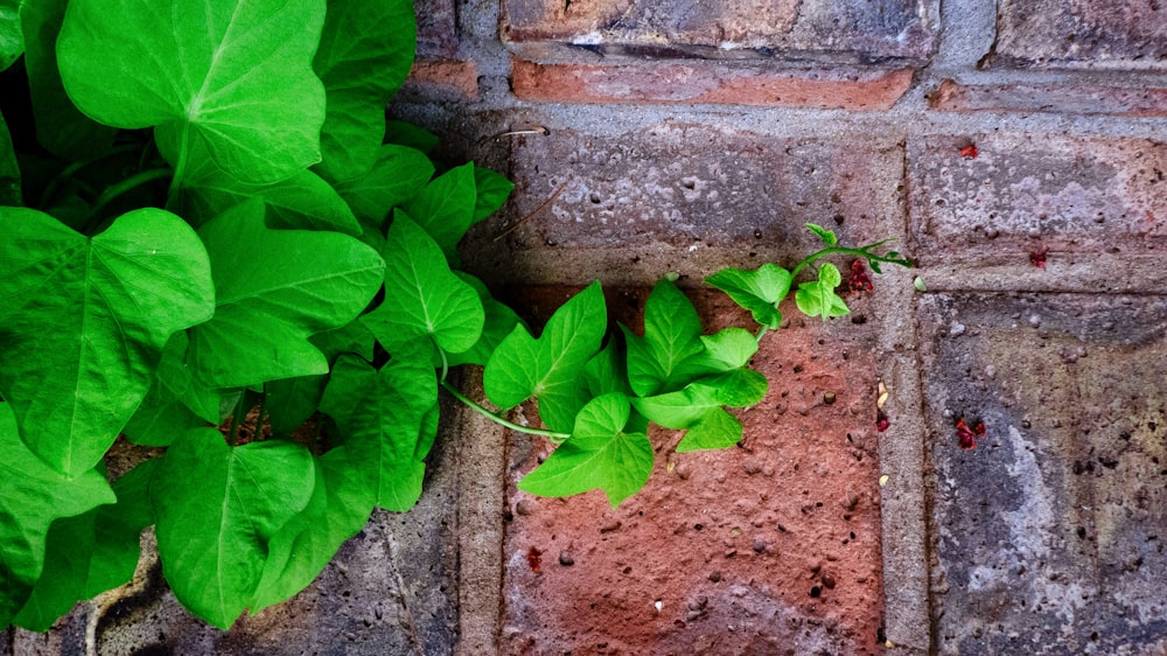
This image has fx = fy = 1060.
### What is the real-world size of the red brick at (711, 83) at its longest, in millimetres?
206 millimetres

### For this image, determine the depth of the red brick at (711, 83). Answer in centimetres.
55.3 centimetres

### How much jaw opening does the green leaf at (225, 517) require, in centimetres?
7.9 centimetres

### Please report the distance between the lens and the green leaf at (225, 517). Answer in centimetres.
47.4 centimetres

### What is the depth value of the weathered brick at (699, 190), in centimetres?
57.2 centimetres

